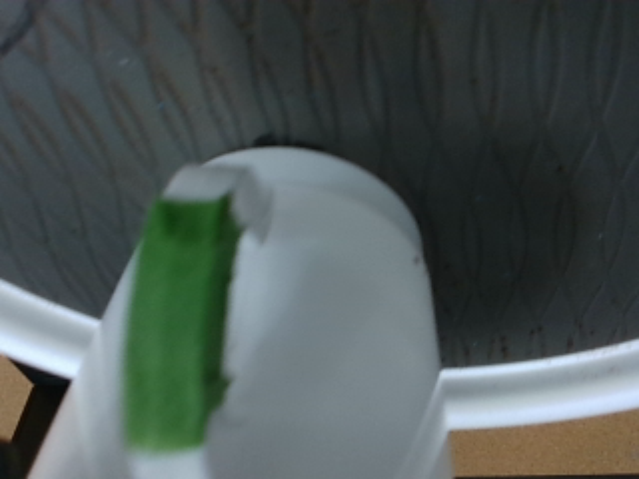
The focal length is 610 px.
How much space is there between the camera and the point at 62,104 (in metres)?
0.122

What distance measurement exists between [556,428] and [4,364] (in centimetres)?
50.8

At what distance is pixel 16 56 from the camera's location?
0.376 ft

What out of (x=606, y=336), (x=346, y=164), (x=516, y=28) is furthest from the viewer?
(x=606, y=336)

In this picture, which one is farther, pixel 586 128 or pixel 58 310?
pixel 58 310

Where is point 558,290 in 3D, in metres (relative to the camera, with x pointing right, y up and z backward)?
(0.055, -0.013, -0.149)

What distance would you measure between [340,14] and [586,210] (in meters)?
0.067

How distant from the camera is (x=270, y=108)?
0.119 metres

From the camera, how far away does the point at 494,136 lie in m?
0.119

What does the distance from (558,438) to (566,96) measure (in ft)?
1.834

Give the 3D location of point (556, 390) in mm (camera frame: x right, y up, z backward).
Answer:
(61, -41, -166)

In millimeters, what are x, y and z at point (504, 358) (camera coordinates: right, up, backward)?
(48, -33, -170)

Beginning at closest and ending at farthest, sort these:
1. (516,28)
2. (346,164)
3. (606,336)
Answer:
(516,28), (346,164), (606,336)

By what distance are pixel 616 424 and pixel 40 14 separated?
59.5 cm

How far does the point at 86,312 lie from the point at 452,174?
0.106 meters

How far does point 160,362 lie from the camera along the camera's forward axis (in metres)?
0.056

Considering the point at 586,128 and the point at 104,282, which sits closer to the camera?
the point at 586,128

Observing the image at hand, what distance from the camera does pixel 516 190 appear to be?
12.8cm

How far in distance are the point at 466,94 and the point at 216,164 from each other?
52 mm

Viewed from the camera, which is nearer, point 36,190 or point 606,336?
point 36,190

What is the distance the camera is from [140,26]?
109 mm

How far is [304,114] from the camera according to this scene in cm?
11.9

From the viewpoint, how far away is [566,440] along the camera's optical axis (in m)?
0.596
